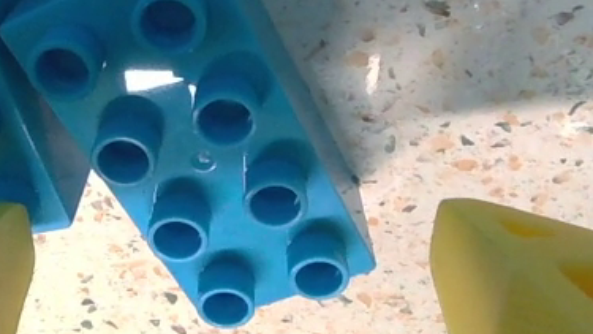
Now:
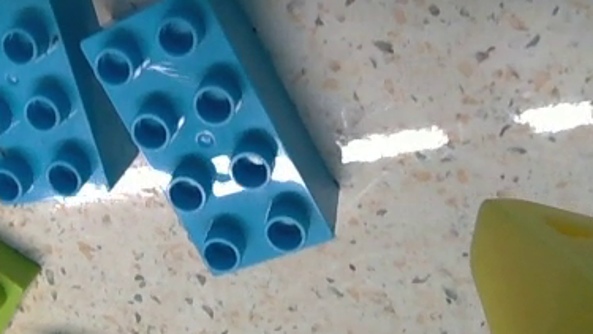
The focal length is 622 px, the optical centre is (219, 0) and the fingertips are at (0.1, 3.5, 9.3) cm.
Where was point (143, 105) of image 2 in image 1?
[110, 120]
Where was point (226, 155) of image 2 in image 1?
[234, 179]
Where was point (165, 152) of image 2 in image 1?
[144, 184]
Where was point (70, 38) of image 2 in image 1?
out of view
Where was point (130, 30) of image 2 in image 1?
[84, 9]
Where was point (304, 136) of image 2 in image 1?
[324, 132]
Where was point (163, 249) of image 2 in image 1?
[120, 268]
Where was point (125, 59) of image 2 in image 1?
[80, 56]
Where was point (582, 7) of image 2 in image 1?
out of view
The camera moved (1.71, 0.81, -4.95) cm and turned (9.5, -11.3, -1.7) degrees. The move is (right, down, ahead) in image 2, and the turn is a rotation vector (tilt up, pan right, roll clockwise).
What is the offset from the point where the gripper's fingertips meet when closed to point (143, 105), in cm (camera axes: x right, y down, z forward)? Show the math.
In image 1: (110, 120)
Lens distortion: small
With the camera's turn undone = (110, 120) rotated by (-9.5, 11.3, 1.7) degrees = (227, 227)
Parallax in y = 227 - 105 = 122 px
Pixels from centre = 227 - 0 = 227 px
Depth = (focal length * move down - pixels from centre * move ahead) / parallax = (622 * 0.81 - 227 * (-4.95)) / 122 = (503.82 - (-1123.65)) / 122 = 1627.47 / 122 = 13.3 cm
Right of the camera = (x - centre x) * depth / focal length = (143 - 219) * 13.3 / 622 = -1.6 cm
Down from the camera = (y - centre y) * depth / focal length = (105 - 0) * 13.3 / 622 = 2.2 cm
From the fingertips = (right, down, depth) - fingertips = (-1.6, 2.2, 13.3) - (0.1, 3.5, 9.3) = (-1.7, -1.3, 4.0) cm
Between the fingers? no
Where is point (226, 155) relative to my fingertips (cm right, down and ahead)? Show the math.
In image 1: (234, 179)
Lens distortion: small
With the camera's turn undone = (234, 179) rotated by (-9.5, 11.3, 1.7) degrees = (357, 306)
Parallax in y = 306 - 155 = 151 px
Pixels from centre = 306 - 0 = 306 px
Depth = (focal length * move down - pixels from centre * move ahead) / parallax = (622 * 0.81 - 306 * (-4.95)) / 151 = (503.82 - (-1514.7)) / 151 = 2018.52 / 151 = 13.4 cm
Right of the camera = (x - centre x) * depth / focal length = (226 - 219) * 13.4 / 622 = 0.2 cm
Down from the camera = (y - centre y) * depth / focal length = (155 - 0) * 13.4 / 622 = 3.3 cm
From the fingertips = (right, down, depth) - fingertips = (0.2, 3.3, 13.4) - (0.1, 3.5, 9.3) = (0.1, -0.2, 4.1) cm
Between the fingers? no
